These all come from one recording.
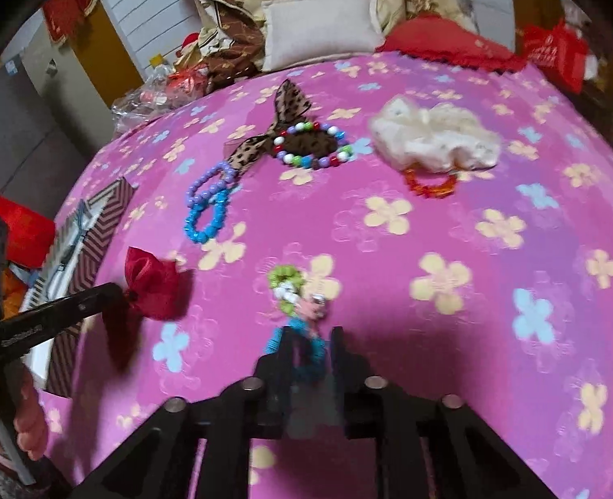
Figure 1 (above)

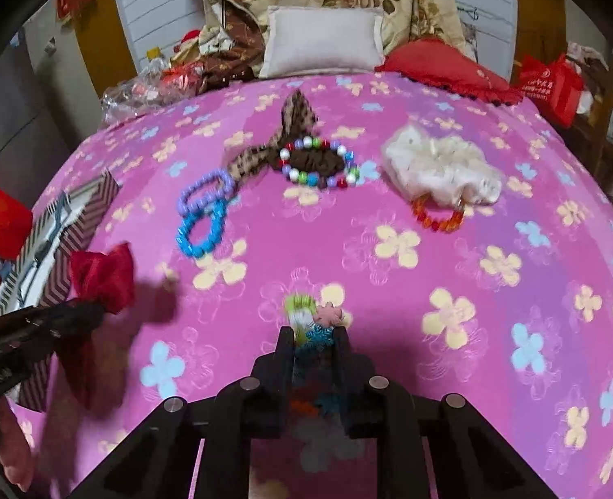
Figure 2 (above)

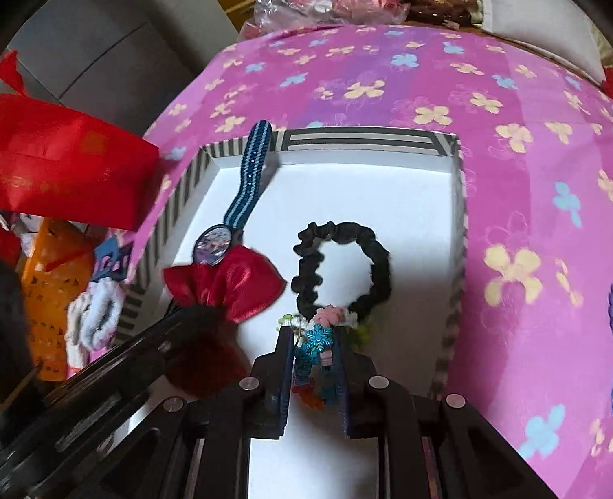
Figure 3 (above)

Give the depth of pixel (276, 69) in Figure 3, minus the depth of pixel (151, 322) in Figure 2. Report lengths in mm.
186 millimeters
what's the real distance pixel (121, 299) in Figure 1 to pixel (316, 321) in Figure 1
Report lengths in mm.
154 millimeters
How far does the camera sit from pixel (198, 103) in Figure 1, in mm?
579 millimeters
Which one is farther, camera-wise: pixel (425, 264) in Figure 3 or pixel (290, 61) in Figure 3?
pixel (290, 61) in Figure 3
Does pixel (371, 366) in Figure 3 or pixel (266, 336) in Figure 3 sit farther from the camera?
pixel (266, 336) in Figure 3
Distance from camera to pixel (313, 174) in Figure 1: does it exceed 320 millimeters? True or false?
false
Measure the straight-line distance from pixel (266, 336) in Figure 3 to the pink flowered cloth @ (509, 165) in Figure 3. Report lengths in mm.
226 millimeters
